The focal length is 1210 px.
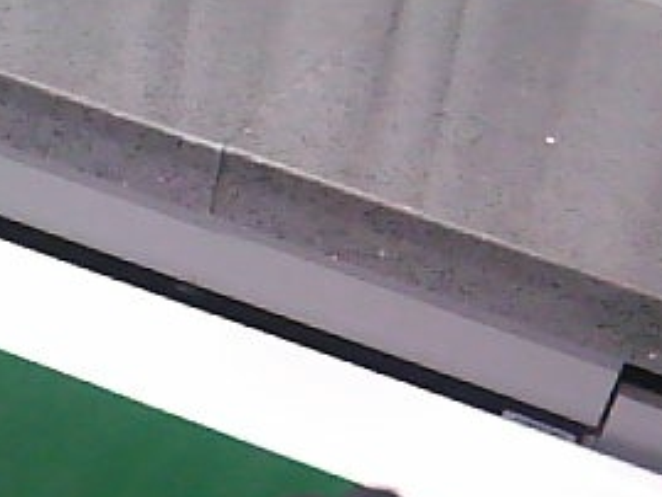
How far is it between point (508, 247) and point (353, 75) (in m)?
0.204

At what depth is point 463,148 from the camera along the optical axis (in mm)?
678

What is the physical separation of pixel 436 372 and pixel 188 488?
0.243 metres

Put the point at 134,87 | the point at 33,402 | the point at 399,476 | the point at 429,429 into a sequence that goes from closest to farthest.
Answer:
1. the point at 33,402
2. the point at 399,476
3. the point at 429,429
4. the point at 134,87

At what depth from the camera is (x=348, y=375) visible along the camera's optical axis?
618 mm

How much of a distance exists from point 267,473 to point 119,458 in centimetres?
5.1

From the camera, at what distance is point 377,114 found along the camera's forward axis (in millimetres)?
691

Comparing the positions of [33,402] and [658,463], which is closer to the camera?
[33,402]

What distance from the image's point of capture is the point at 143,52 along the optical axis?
2.245 ft

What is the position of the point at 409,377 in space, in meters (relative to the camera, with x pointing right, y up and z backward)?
(0.041, -0.067, -0.631)

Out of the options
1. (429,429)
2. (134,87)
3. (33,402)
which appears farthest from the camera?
(134,87)

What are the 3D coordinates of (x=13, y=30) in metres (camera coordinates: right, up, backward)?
(-0.173, 0.119, -0.664)

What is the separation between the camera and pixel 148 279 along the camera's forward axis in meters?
0.647

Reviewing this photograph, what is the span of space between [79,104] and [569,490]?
305mm

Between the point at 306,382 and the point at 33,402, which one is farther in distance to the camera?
the point at 306,382

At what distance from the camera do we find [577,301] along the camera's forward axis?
58.1cm

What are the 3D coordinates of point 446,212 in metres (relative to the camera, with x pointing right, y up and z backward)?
(0.057, 0.018, -0.595)

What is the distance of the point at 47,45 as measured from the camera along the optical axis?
659 mm

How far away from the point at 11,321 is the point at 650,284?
30.8 cm

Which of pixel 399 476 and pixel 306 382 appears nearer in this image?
pixel 399 476

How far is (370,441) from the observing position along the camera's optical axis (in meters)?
0.575

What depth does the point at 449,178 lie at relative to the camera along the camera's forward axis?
0.637 m

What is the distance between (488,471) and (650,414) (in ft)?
0.304
